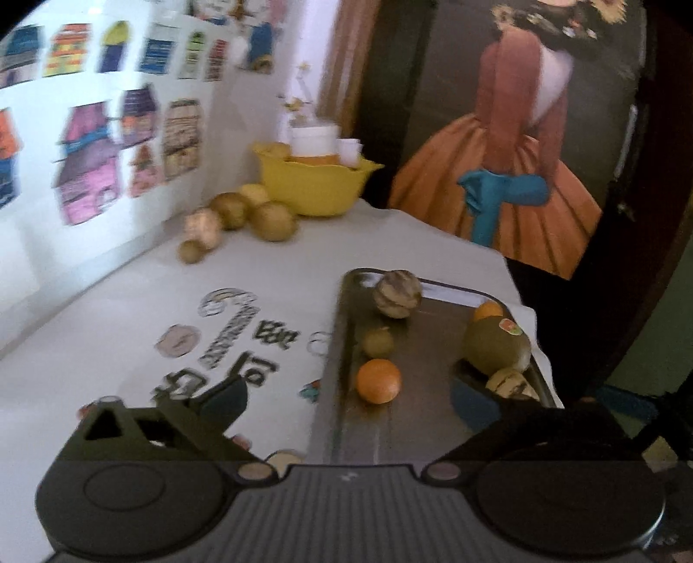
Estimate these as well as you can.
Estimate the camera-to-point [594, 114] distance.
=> Roughly 55.6 centimeters
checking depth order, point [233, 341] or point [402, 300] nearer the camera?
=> Point [233, 341]
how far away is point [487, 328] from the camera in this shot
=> Roughly 26.7 centimeters
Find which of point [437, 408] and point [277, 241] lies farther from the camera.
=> Point [277, 241]
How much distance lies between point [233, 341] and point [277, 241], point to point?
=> Roughly 20.1 centimeters
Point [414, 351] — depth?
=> Roughly 29.3 centimeters
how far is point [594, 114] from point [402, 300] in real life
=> Roughly 81.9 centimeters
